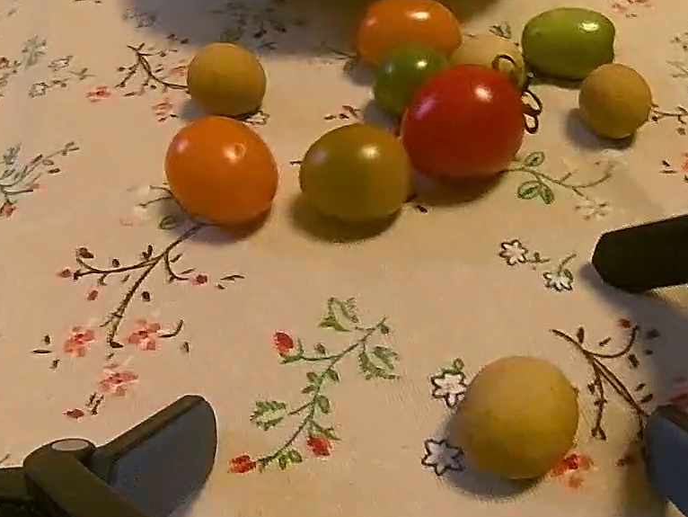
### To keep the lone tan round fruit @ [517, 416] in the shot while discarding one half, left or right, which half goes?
Left

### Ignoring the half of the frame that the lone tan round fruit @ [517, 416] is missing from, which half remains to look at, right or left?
Right

